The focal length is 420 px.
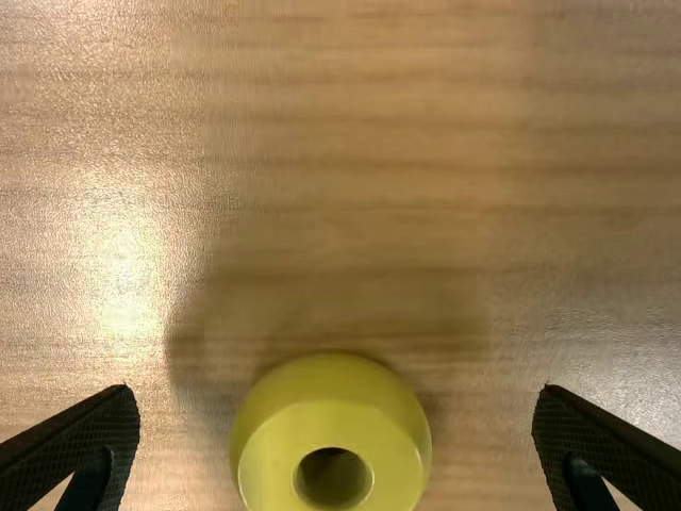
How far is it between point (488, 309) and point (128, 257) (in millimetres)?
90

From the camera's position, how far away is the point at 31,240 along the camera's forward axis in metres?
0.098

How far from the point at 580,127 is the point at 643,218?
28 millimetres

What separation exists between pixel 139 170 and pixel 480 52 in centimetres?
8.0

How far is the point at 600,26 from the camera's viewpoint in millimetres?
87

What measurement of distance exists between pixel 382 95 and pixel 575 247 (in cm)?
5.9

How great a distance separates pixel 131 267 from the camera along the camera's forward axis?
10.0cm

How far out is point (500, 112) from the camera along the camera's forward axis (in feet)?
0.300

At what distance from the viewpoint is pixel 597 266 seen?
0.102 meters

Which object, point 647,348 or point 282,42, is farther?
point 647,348

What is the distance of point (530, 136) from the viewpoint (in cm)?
9.3

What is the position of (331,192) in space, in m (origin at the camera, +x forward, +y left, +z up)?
(0.096, 0.001, 0.015)

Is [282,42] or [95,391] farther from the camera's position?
[95,391]

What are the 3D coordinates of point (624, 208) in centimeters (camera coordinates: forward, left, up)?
(9.8, -6.9, 1.2)

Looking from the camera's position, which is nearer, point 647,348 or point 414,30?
point 414,30

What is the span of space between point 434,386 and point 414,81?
0.077 meters

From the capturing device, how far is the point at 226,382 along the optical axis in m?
0.110

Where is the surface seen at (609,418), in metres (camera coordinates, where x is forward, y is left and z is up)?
(0.073, -0.049, -0.029)

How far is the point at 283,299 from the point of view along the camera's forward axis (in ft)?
0.338

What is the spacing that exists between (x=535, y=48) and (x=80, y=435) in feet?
0.392

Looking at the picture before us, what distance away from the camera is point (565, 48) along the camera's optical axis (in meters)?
0.088
